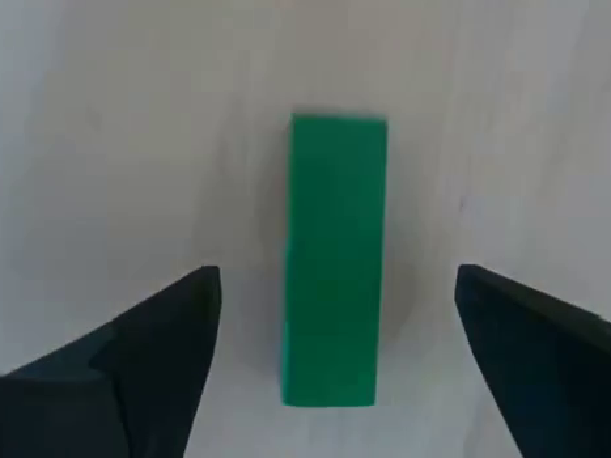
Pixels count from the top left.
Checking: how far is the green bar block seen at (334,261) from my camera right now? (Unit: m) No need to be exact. about 0.11m
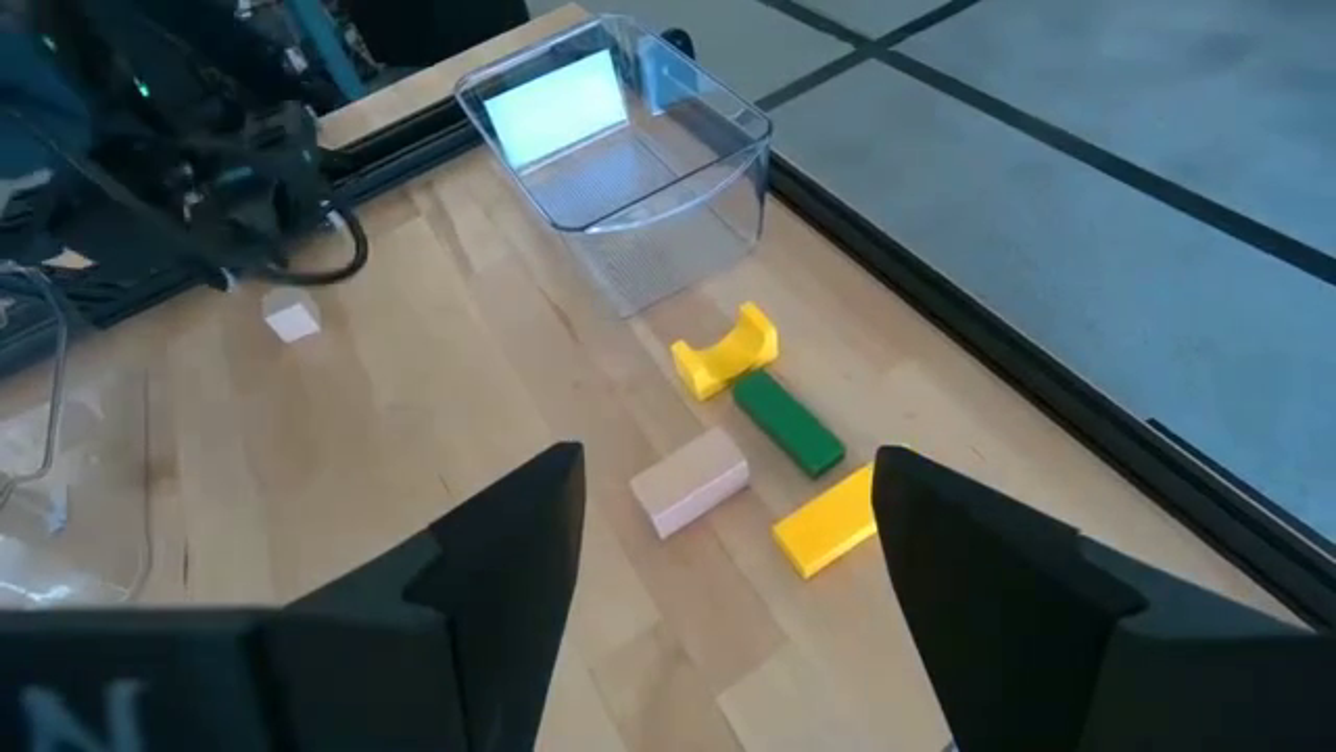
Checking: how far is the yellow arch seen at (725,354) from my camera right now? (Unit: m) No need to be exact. about 0.43m
